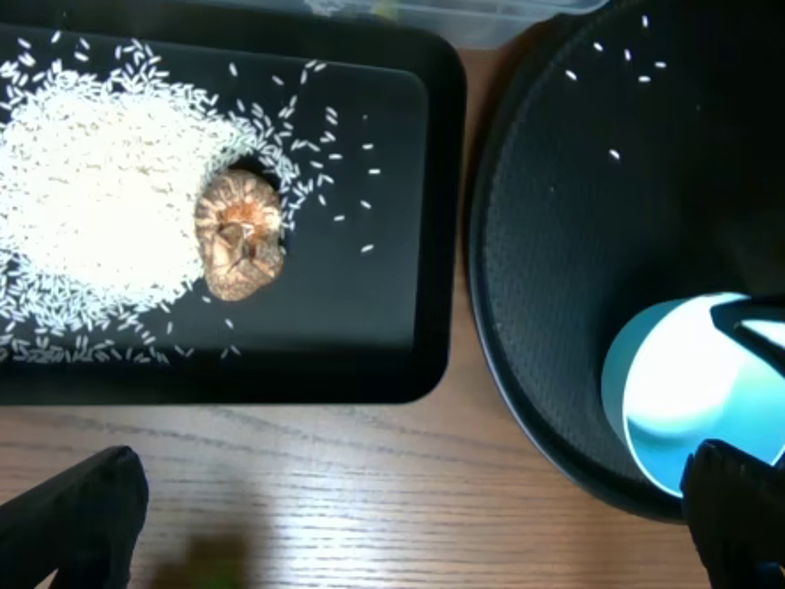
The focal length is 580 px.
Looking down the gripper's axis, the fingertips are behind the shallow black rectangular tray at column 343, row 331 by 8 inches.
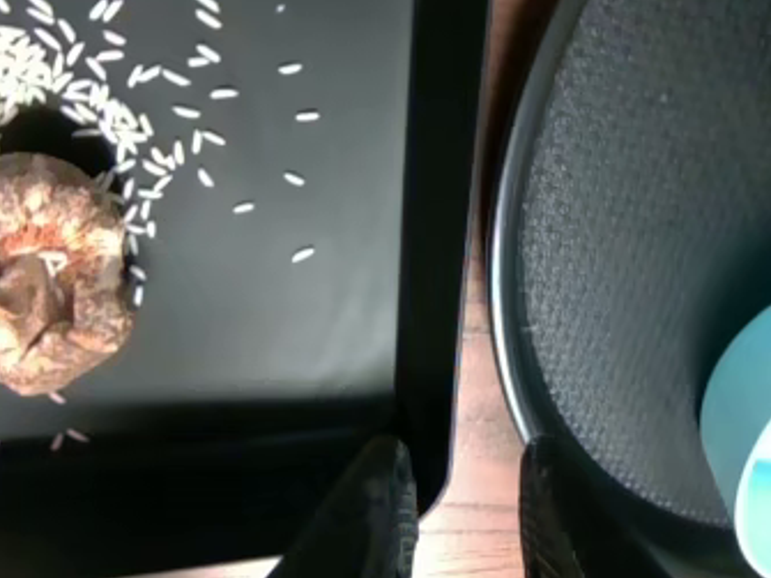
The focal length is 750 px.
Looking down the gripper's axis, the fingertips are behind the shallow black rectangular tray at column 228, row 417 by 5 inches.
